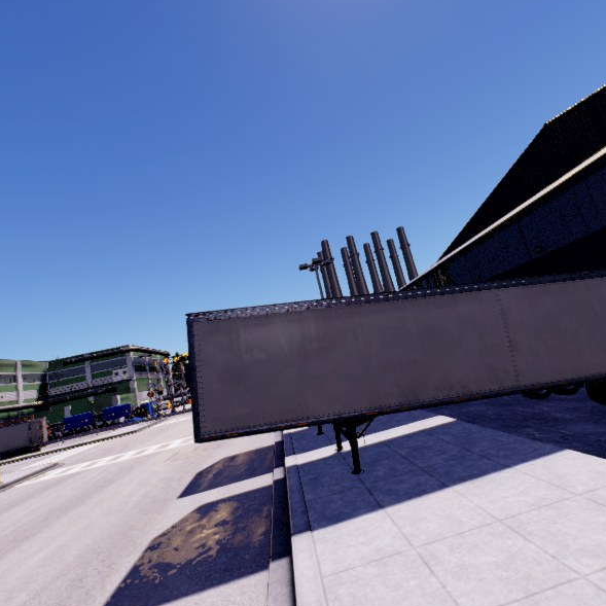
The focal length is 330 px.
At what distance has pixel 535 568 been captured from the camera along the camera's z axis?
11.1 feet

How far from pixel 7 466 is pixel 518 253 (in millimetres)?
43918

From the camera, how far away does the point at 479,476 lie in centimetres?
577

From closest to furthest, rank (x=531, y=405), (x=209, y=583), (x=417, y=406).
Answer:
(x=209, y=583) < (x=417, y=406) < (x=531, y=405)

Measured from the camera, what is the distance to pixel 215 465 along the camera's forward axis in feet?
40.6

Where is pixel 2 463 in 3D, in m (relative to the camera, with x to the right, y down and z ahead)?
(-29.52, 15.88, 32.92)

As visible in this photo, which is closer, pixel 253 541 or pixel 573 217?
pixel 253 541

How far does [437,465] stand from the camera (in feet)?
22.1

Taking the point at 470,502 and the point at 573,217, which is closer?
the point at 470,502

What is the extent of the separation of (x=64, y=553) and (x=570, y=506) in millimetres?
9986

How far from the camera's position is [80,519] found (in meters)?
9.71

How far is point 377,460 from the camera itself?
26.0 ft

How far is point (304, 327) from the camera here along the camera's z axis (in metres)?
7.79

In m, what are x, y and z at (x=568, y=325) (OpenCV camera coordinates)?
(6.85, 0.61, 8.30)

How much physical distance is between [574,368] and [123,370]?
73.7 m

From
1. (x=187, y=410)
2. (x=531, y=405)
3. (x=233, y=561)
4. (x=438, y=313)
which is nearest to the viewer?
(x=233, y=561)

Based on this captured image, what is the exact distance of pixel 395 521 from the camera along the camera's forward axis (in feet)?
16.3

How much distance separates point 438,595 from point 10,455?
49.0m

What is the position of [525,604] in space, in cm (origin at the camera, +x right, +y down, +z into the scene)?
(209, 284, 299)

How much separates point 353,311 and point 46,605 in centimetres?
768

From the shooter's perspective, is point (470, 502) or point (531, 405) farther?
point (531, 405)

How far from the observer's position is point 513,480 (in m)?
5.33

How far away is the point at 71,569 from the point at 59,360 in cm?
7710
